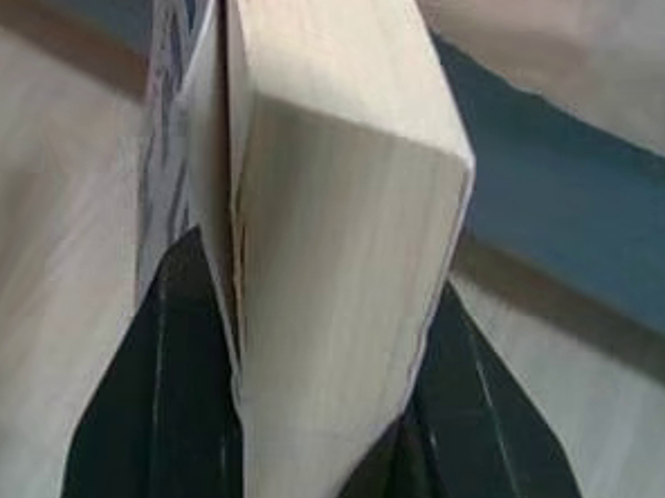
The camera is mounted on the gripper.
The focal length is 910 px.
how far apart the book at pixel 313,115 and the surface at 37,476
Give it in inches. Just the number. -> 25.2
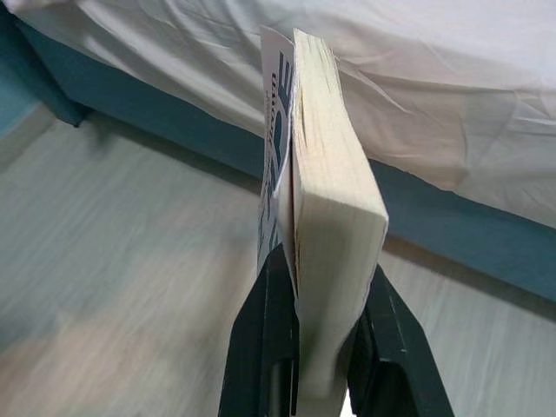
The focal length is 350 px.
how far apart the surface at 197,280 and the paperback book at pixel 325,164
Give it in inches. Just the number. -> 27.1
